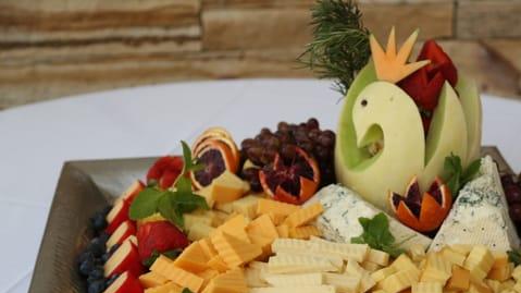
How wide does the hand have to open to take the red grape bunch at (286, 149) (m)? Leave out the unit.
0.103
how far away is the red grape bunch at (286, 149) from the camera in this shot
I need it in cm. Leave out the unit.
158.2
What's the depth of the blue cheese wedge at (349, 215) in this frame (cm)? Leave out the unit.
147.9
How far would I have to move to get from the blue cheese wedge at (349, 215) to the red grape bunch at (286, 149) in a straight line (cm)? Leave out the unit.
14.4
